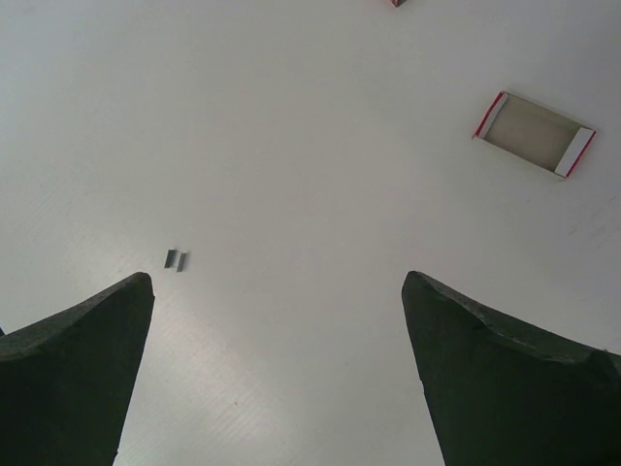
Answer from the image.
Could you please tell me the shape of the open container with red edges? It is rectangular, like a shallow open box.
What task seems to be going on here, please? The gripper seems to be open above a pale surface, perhaps getting ready to pick up one of the small items.
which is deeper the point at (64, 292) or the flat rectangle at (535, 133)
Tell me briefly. The point at (64, 292).
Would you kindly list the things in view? In view are two dark gripper fingers, a shallow open box with red edges, two small grey pieces, and part of a reddish object at the top edge, all over a pale surface.
